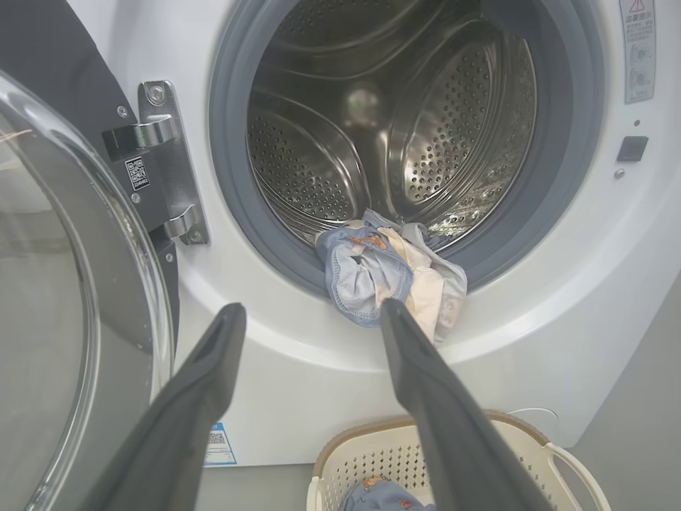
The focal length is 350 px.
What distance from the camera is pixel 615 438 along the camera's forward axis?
0.539m

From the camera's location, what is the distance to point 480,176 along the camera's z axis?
0.649 metres

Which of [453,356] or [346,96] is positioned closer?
[453,356]

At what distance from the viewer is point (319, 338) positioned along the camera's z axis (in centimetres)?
39.0

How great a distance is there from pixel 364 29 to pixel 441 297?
446 millimetres

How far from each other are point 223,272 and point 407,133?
0.448 metres

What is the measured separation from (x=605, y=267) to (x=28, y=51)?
1.541 ft

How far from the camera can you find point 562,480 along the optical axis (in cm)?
37.6

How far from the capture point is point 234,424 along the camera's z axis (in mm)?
434

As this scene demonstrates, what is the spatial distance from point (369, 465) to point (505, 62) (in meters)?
0.646

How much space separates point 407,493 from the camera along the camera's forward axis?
1.406 ft

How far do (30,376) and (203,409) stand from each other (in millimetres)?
189

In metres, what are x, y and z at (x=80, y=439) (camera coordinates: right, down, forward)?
(-0.146, 0.103, 0.178)

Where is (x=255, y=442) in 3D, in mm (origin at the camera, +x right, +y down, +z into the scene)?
(-117, 257, 457)

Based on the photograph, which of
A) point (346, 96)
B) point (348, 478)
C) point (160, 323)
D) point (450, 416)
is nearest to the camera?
point (450, 416)

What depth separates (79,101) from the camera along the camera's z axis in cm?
18.7

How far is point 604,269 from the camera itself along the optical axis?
0.353 m

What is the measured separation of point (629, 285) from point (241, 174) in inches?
15.66

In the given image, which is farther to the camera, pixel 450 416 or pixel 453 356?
pixel 453 356

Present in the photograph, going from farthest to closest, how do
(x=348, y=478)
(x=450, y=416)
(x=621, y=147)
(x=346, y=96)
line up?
(x=346, y=96), (x=348, y=478), (x=621, y=147), (x=450, y=416)

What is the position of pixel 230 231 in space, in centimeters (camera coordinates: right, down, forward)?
(-10.3, -2.2, 32.2)

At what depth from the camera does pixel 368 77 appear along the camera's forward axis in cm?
58.9

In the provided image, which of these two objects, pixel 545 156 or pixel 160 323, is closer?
pixel 160 323
